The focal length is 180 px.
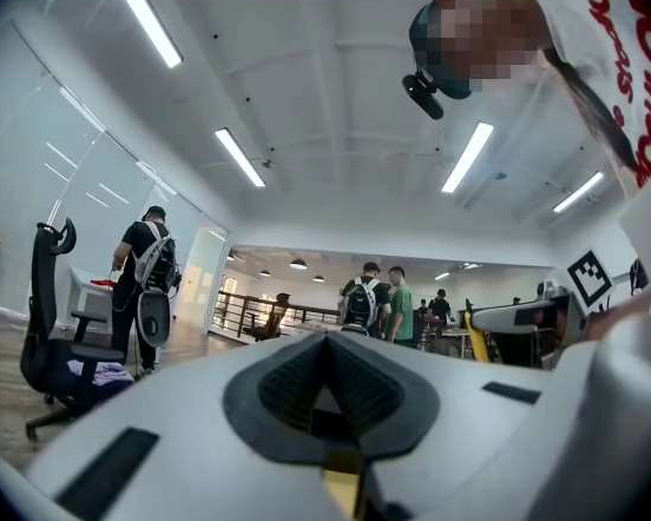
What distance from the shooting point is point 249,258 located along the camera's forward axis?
5.233 meters

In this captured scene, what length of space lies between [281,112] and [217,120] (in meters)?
1.077

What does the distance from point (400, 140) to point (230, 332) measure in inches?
194.12

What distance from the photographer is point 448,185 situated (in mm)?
2085

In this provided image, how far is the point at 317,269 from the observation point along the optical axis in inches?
217.70

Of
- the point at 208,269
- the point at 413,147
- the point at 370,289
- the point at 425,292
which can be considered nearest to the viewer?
the point at 370,289

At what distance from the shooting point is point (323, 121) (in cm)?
235.9

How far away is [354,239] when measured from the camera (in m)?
3.452

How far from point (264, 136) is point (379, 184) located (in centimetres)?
252.6

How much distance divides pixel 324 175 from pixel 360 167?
0.775 meters

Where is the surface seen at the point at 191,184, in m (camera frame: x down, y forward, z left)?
(-1.324, 2.548, 2.391)

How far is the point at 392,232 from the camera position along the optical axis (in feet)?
11.058

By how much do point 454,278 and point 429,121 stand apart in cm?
470.3

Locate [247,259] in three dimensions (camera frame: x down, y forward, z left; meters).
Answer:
(0.001, 5.210, 2.414)

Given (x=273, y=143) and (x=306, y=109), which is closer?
(x=306, y=109)

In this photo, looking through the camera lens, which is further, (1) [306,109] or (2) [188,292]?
(2) [188,292]

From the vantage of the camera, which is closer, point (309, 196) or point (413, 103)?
point (413, 103)

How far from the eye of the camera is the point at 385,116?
2126 mm

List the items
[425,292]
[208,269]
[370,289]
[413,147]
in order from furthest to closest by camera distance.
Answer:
[425,292], [208,269], [413,147], [370,289]

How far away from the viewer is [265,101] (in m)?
2.020

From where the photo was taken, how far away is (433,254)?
3.136 meters

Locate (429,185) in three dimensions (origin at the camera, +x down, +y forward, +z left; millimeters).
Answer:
(-1541, 3219, -2193)

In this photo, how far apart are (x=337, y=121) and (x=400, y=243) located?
2.429 metres
